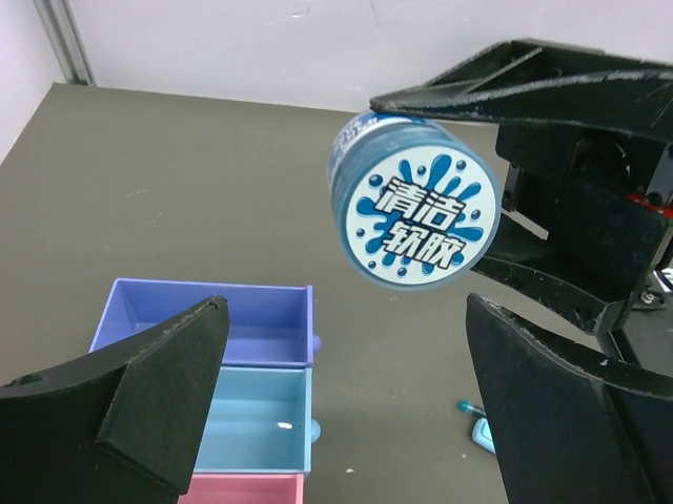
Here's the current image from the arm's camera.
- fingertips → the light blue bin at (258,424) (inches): 10.2
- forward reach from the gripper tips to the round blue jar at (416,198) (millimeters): 33
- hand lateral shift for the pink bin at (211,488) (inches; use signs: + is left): +4.0
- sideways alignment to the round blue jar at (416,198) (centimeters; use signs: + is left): -2.7
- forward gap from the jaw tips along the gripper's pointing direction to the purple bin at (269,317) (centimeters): 12.7
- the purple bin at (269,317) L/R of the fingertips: left
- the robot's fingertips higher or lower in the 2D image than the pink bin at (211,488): higher
